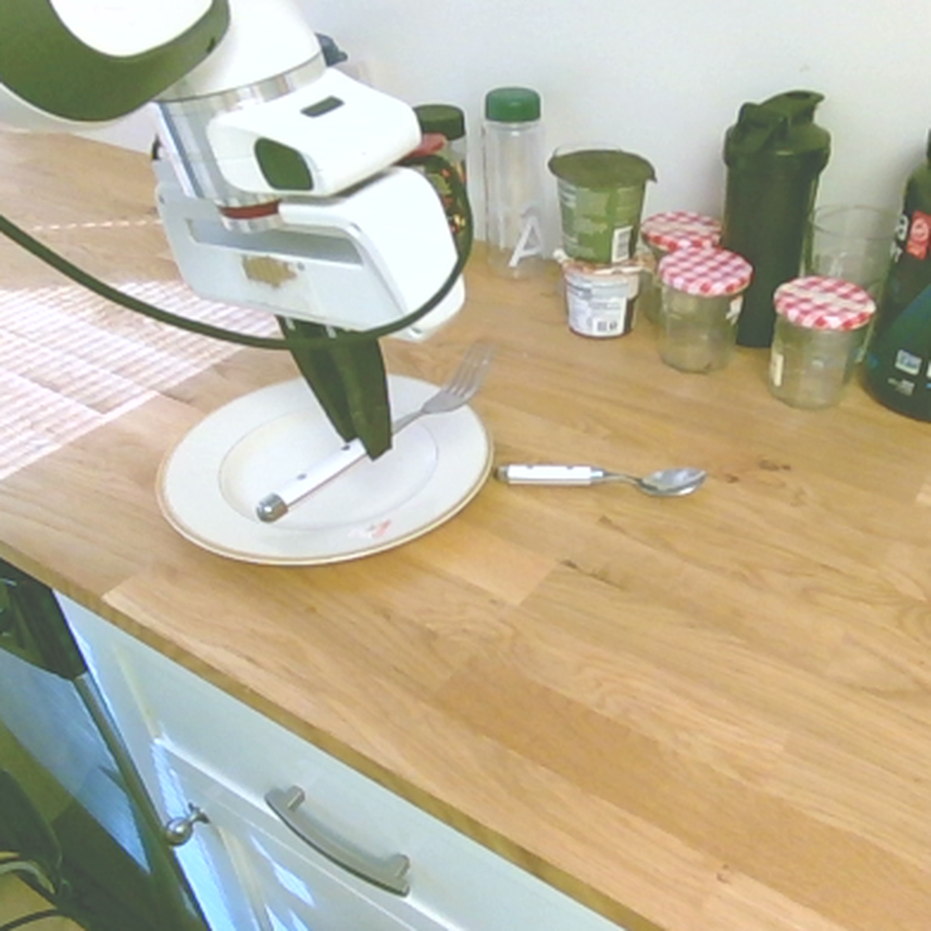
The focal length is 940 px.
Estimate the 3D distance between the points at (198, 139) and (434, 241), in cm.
11.5
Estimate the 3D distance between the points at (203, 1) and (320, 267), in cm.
13.6
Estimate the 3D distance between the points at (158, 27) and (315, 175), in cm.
8.5
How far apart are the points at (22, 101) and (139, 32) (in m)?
0.06
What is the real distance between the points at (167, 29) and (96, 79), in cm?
3.3
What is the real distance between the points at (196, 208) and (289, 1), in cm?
13.0
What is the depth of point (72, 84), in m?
0.34
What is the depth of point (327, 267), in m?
0.47
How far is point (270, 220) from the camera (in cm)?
48.1
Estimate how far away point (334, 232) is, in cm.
45.6
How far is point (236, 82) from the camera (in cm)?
42.5
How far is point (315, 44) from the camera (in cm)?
44.2
